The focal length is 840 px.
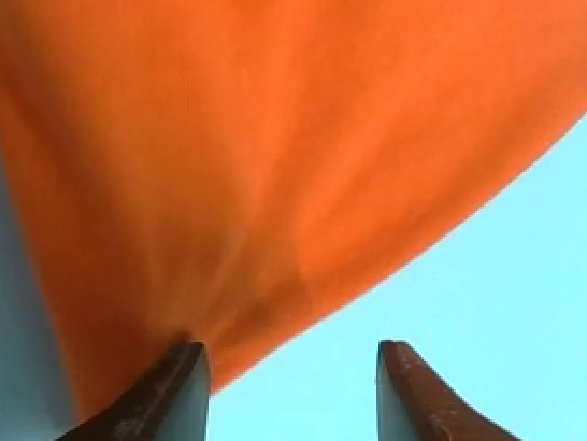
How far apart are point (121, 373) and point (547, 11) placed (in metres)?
0.14

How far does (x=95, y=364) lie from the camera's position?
134mm

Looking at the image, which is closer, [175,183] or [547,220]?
[175,183]

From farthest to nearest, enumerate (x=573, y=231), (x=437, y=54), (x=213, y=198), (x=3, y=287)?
(x=573, y=231) → (x=437, y=54) → (x=213, y=198) → (x=3, y=287)

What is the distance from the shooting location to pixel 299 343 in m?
0.18

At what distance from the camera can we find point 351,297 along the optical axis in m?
0.19

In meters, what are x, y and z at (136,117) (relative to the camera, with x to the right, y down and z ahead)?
(-0.023, -0.015, 0.123)

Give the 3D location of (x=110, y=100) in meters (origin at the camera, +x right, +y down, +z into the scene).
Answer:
(-0.026, -0.017, 0.118)

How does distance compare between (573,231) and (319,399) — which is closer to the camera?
(319,399)

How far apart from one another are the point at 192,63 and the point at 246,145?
0.02 metres

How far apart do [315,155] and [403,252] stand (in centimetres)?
4.5

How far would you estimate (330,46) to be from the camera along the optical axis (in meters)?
0.15

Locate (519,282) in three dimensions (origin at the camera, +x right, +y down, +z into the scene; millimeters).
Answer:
(72, 19, 268)

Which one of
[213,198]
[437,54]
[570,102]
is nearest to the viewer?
[213,198]

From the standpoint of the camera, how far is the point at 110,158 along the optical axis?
12.2cm

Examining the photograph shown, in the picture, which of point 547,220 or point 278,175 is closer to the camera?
point 278,175

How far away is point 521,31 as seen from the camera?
0.20 m

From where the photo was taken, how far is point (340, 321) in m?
0.19

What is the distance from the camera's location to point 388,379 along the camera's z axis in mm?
129

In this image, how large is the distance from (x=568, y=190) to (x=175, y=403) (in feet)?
0.64

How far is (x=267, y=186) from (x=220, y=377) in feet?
0.13

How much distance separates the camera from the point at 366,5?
155 mm
